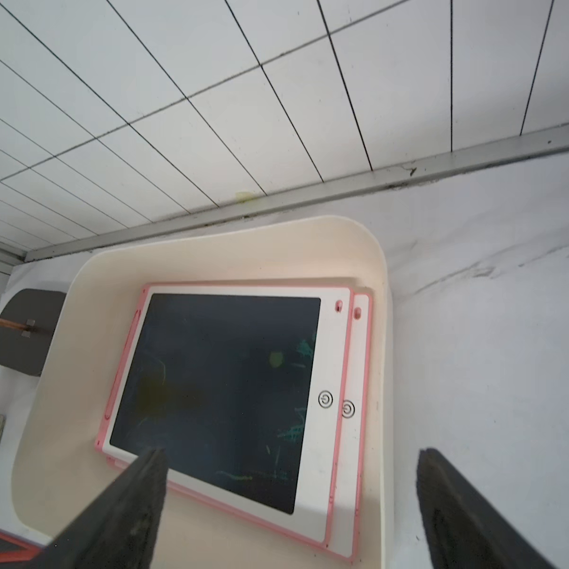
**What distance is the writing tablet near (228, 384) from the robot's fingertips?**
0.228 meters

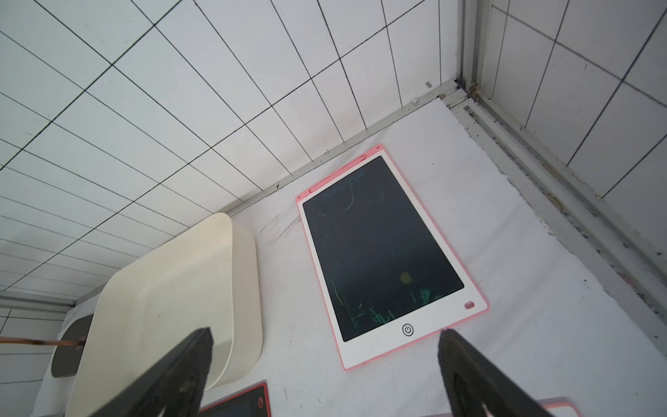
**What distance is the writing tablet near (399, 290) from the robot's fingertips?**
0.242 meters

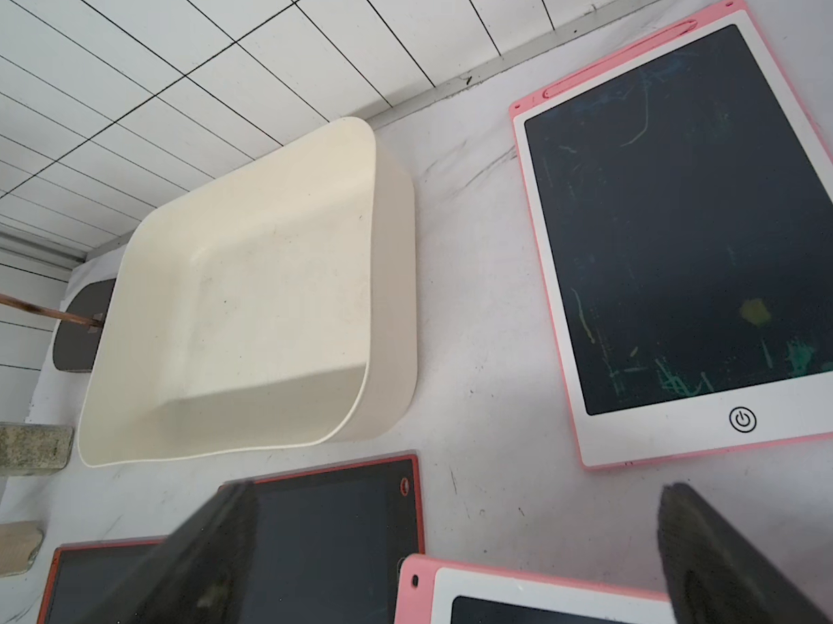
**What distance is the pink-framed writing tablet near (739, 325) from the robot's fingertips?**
0.244 meters

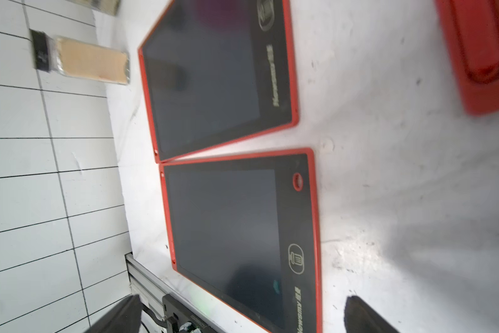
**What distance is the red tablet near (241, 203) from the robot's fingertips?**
0.100 meters

